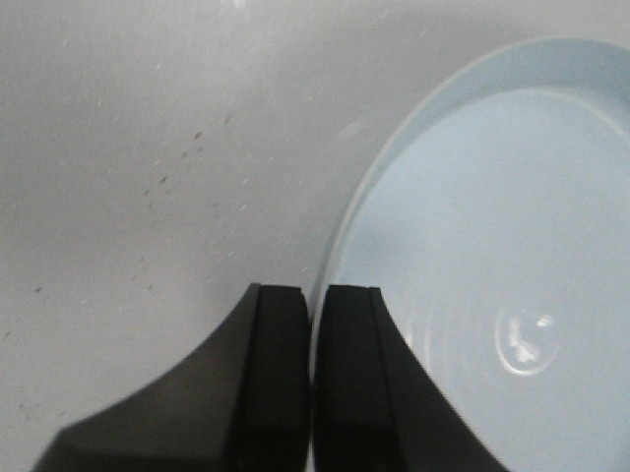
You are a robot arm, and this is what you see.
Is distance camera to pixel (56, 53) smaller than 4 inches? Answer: no
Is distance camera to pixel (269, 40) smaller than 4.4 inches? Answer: no
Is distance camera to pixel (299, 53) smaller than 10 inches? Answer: yes
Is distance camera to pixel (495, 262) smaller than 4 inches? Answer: no
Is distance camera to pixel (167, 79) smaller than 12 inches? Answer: yes
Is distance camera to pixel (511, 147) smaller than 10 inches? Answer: yes
